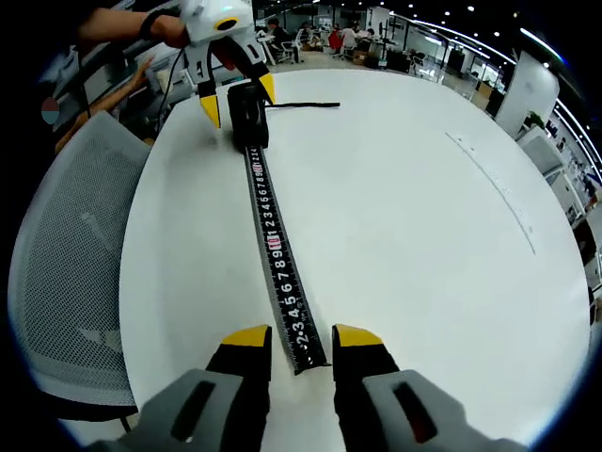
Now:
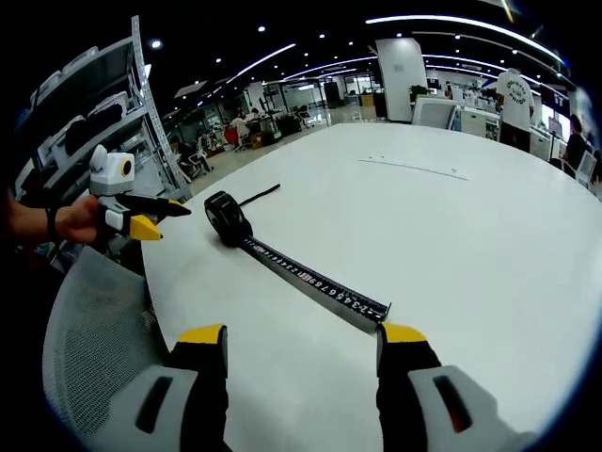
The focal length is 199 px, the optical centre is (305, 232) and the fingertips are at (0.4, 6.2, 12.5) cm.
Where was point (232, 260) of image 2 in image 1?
[227, 166]
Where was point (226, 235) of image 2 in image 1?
[238, 134]
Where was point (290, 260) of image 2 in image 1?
[276, 206]
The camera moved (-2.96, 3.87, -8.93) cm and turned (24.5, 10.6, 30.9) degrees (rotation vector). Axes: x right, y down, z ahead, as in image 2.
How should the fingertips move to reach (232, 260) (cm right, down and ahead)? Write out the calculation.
Same point in image 1: (227, 166)
Lens distortion: too large to triangulate
Depth by eye ≈ 30.2 cm
Right of the camera ≈ -11.6 cm
Down from the camera ≈ 4.5 cm
From the fingertips = (right, down, depth) − fingertips = (-11.6, 4.5, 30.2) − (0.4, 6.2, 12.5) = (-12.0, -1.7, 17.7) cm
Between the fingers? no
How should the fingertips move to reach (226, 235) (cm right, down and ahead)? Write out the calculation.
Same point in image 1: (238, 134)
Lens distortion: too large to triangulate
Depth by eye ≈ 32.9 cm
Right of the camera ≈ -13.8 cm
Down from the camera ≈ 0.6 cm
From the fingertips = (right, down, depth) − fingertips = (-13.8, 0.6, 32.9) − (0.4, 6.2, 12.5) = (-14.2, -5.6, 20.4) cm
Between the fingers? no
